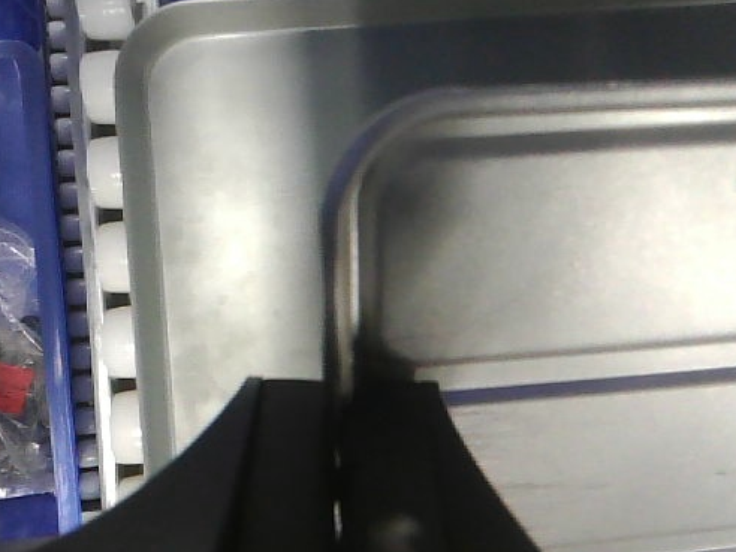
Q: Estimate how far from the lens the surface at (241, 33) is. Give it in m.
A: 0.292 m
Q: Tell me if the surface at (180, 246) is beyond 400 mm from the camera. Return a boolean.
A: False
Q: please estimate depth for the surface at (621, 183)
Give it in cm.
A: 13.9 cm
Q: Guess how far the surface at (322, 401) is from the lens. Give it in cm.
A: 10.9 cm
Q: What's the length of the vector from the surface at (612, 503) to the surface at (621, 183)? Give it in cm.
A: 6.4 cm
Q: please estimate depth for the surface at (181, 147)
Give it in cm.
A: 28.5 cm
